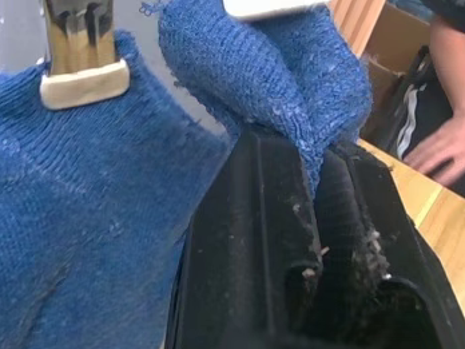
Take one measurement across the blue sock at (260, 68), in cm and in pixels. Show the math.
Real size ≈ 2.6 cm
Edge pixels: (220, 120), (306, 12)
Apparent size = sqrt((306 - 220)^2 + (120 - 12)^2) = 138 px
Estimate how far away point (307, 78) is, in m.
0.094
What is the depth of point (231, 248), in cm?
6.3
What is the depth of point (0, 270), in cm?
12.2
